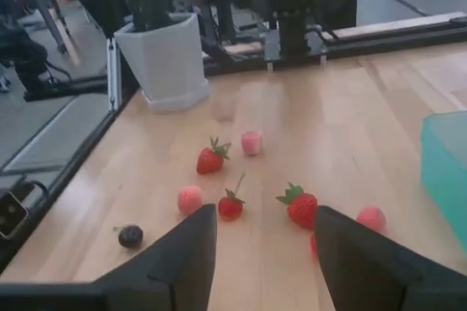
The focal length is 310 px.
(1) Determine how far the end effector tips are from the fruits at (301, 207). (Unit: cm) Digits only.
Solution: 20.3
